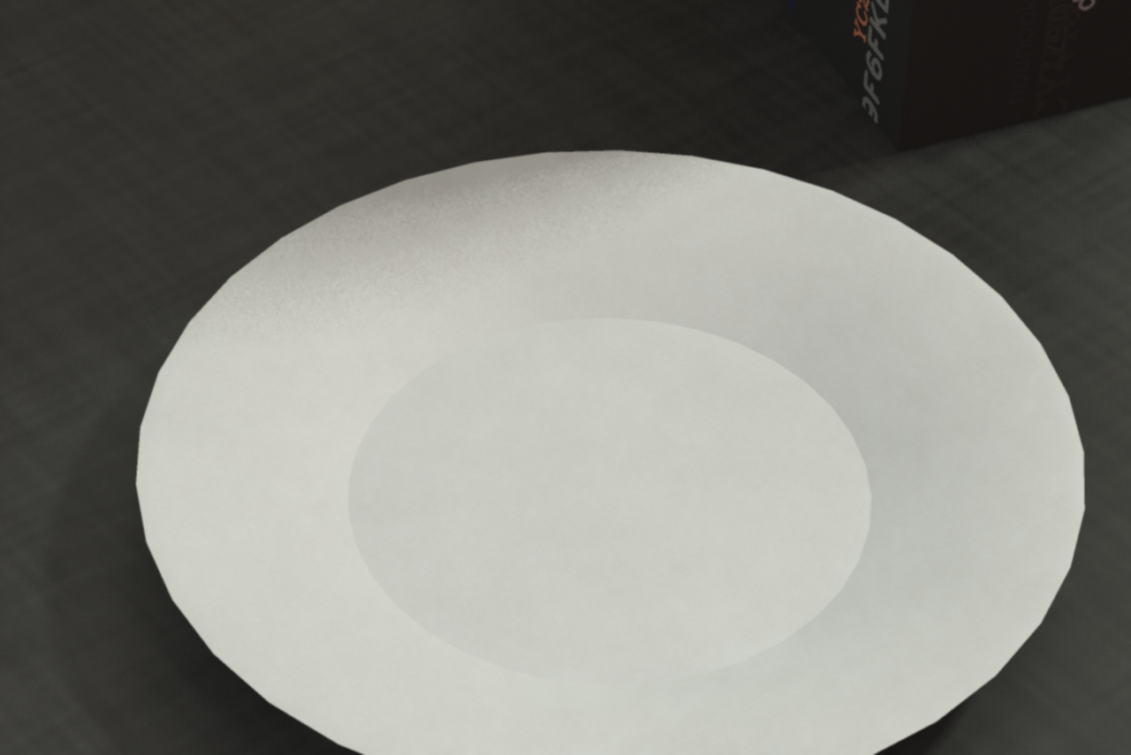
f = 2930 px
Estimate the distance from the camera to the plate seen at [611, 467]. No need to be exact. Answer in a sentence.
=> I'd say 52cm.
Am I right that point [891, 735] is closer to the camera than point [365, 394], or not?
=> Yep.
Report the point-to-point distance between the plate seen at [611, 467] and point [891, 735]. No need to be exact. Answer in a sentence.
=> I get 9cm.
how far away is point [313, 52] from the camera in this shot
No need to be exact. Tell me briefly.
=> 62cm or so.
Which object has the greater depth, point [873, 667] or point [552, 296]? Answer in a sentence.
=> Point [552, 296] is more distant.
Range to point [424, 629]? No need to be exact. Answer in a sentence.
=> I'd say 49cm.
Find the depth of point [963, 707]. No need to be exact. Tell me briefly.
=> Estimated at 49cm.
